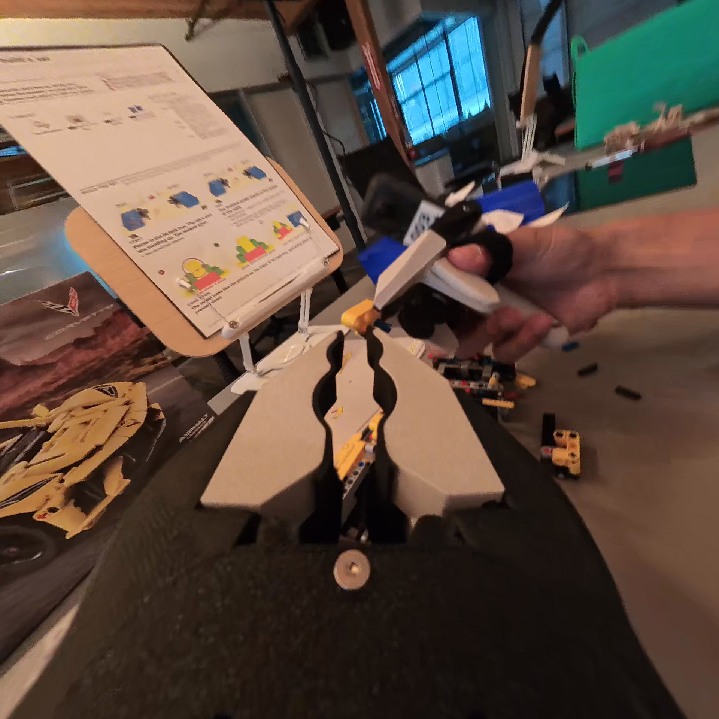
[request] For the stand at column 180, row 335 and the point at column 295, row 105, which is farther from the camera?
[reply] the point at column 295, row 105
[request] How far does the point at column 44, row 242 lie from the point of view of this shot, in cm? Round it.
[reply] roughly 310 cm
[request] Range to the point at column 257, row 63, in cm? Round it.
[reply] roughly 382 cm
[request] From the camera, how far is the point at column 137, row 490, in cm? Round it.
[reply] roughly 36 cm
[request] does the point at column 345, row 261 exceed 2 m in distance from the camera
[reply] yes
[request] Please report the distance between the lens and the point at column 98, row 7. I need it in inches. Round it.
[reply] roughly 109 in
